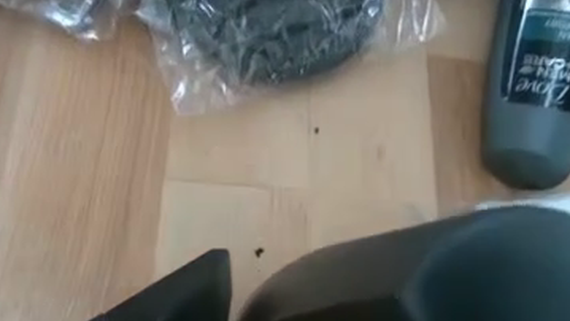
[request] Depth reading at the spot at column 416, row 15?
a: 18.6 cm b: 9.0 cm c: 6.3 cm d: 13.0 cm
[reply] a: 18.6 cm
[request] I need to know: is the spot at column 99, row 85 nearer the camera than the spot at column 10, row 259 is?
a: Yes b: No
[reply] b: No
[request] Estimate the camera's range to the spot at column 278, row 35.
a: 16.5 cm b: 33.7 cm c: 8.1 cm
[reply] a: 16.5 cm
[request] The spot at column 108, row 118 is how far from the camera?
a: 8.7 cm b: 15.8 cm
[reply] b: 15.8 cm
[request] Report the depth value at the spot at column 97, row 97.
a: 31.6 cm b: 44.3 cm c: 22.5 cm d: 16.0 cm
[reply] d: 16.0 cm
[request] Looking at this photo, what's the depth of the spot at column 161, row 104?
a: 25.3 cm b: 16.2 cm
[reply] b: 16.2 cm
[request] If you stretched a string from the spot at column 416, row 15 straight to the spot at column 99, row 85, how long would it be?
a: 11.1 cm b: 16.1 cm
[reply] a: 11.1 cm
